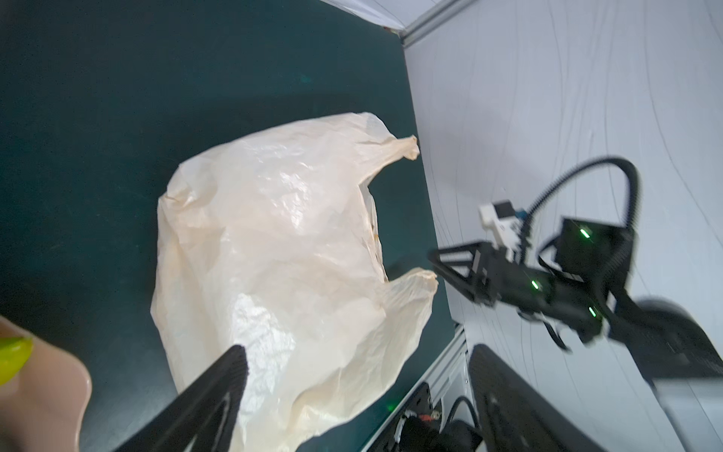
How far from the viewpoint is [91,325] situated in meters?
0.223

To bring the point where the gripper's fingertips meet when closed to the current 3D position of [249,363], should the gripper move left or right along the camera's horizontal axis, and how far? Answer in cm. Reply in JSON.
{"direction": "left", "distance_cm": 10.1}

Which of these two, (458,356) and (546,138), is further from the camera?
(458,356)

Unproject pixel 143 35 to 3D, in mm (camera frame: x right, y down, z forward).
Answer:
(-225, -181, 263)

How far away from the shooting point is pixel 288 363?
263 mm

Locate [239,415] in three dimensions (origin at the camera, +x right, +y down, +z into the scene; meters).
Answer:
(-0.106, 0.161, 0.224)

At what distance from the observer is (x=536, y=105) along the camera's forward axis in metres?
0.479

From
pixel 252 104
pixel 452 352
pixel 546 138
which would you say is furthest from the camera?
pixel 452 352

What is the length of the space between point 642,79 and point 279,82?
21.57 inches

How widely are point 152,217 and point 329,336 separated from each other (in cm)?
22.8

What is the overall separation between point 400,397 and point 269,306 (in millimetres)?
384

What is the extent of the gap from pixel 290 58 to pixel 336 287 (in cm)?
32.3

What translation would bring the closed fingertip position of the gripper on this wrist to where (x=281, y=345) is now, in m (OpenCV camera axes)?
(-0.079, 0.067, 0.161)

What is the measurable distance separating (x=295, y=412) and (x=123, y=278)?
0.215m

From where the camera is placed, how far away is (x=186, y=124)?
0.283 meters

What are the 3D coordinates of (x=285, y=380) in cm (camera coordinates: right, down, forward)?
(-7.6, 15.4, 26.2)

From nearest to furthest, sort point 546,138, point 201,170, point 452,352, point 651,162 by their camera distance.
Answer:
point 201,170 → point 651,162 → point 546,138 → point 452,352

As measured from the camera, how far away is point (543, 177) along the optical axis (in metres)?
0.494

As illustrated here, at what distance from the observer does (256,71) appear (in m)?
0.343

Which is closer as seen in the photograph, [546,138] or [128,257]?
[128,257]

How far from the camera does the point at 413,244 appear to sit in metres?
0.561

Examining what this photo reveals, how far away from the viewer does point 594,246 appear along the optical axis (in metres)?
0.293

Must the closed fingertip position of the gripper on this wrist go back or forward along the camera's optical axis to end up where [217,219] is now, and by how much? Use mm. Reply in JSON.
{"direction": "forward", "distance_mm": 138}

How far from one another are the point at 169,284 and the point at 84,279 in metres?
0.078

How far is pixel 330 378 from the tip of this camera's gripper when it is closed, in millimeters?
266

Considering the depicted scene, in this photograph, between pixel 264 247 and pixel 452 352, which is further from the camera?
pixel 452 352

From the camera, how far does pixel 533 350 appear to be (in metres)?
0.583
